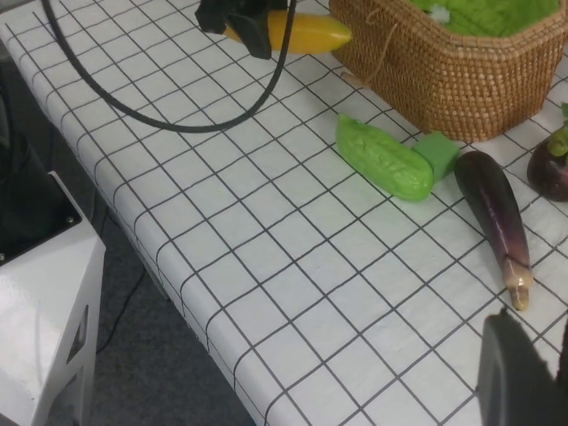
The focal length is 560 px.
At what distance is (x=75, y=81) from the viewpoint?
0.729m

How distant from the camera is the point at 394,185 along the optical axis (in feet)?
1.775

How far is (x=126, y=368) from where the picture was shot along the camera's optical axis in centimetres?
133.8

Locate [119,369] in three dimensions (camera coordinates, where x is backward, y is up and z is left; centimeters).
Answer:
(-133.8, -36.7, 38.5)

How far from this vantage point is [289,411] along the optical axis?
443 mm

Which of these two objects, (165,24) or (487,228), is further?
(165,24)

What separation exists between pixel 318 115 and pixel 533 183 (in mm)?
249

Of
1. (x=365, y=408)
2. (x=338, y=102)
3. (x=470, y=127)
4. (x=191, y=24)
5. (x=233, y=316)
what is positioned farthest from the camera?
(x=191, y=24)

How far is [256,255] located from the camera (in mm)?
539

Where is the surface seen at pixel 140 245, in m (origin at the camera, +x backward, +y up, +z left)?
(-0.586, -0.034, 0.147)

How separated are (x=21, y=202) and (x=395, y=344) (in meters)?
0.366

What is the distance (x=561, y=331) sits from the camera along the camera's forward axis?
18.04 inches

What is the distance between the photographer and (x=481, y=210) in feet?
1.679

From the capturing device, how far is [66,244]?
1.917ft

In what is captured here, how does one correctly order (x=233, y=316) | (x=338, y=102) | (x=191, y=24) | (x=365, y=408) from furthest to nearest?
(x=191, y=24)
(x=338, y=102)
(x=233, y=316)
(x=365, y=408)

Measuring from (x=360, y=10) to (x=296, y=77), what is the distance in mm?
127

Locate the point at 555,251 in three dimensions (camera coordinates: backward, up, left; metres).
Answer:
(-0.507, -0.036, -0.254)

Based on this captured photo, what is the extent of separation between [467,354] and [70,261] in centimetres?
39.4

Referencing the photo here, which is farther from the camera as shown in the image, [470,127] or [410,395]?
[470,127]

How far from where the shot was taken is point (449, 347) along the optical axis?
0.461 meters

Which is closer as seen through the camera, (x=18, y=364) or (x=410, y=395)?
(x=410, y=395)

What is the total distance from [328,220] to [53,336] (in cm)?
28.6

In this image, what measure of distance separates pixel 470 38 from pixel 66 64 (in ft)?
1.697
